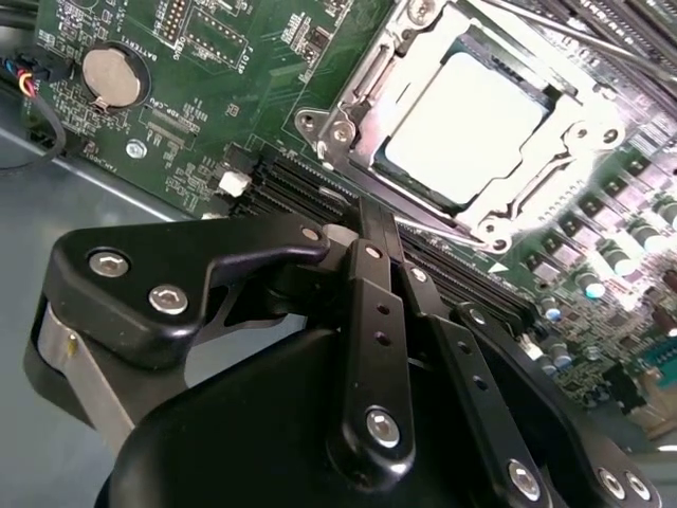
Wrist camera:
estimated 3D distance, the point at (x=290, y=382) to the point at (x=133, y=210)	127 millimeters
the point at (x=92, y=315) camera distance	68 millimeters
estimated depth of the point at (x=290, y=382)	72 millimeters
